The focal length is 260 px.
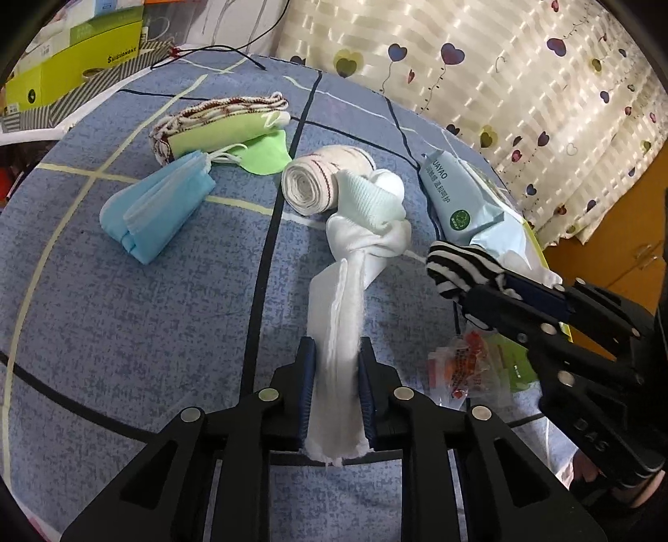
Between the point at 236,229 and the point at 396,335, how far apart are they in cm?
13.0

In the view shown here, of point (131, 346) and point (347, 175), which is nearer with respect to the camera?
point (131, 346)

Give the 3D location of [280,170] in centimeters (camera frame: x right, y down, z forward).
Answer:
(-4.4, -9.4, 20.4)

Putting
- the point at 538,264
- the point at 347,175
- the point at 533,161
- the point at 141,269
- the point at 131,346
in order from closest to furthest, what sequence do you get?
the point at 131,346 < the point at 141,269 < the point at 347,175 < the point at 538,264 < the point at 533,161

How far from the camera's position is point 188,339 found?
116 millimetres

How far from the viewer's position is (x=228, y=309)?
13.3 centimetres

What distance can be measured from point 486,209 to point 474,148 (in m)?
0.623

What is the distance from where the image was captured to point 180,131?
131mm

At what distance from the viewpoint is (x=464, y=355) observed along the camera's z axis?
0.149 meters

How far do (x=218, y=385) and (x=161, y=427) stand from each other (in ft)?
0.129

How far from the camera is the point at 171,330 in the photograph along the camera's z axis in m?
0.114

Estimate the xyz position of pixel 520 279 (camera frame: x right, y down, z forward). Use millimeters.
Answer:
(105, 0, 115)

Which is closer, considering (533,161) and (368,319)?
(368,319)

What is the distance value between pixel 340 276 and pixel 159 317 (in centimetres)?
9.9

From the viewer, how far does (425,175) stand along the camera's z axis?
0.948 feet

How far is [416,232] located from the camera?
9.22 inches

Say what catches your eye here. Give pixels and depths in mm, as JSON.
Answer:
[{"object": "green mask", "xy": [267, 156], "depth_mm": 202}, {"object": "white cloth", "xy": [338, 329], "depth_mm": 110}, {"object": "rolled bandage", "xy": [317, 179], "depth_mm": 158}, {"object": "blue masks", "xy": [155, 213], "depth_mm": 114}, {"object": "blue bench", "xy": [125, 292], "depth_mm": 110}, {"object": "pale green-and-white sock", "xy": [367, 200], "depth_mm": 144}]

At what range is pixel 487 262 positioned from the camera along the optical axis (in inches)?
4.92
